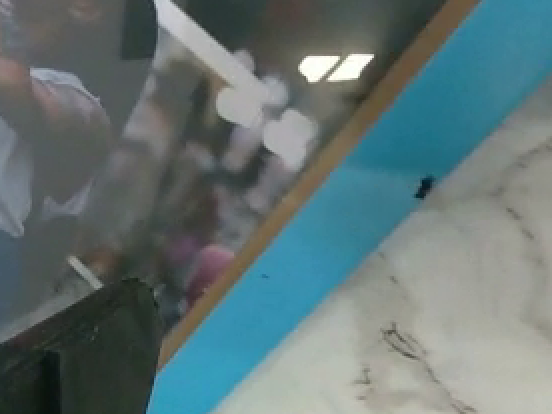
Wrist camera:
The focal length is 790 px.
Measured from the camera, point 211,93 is 7.7 inches away.
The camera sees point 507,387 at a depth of 8.3 inches.
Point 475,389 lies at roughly 8.6 inches from the camera.
